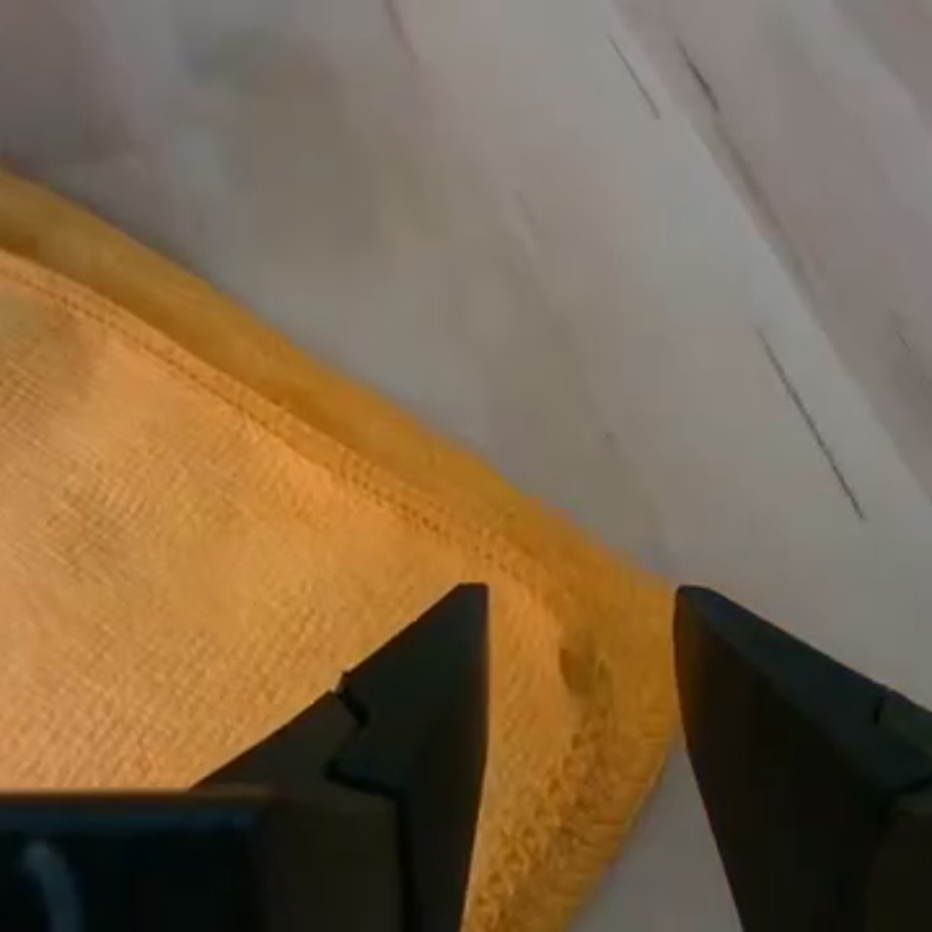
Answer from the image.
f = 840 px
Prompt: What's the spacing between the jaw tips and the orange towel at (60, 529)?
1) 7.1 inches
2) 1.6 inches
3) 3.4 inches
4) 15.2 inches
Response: 3

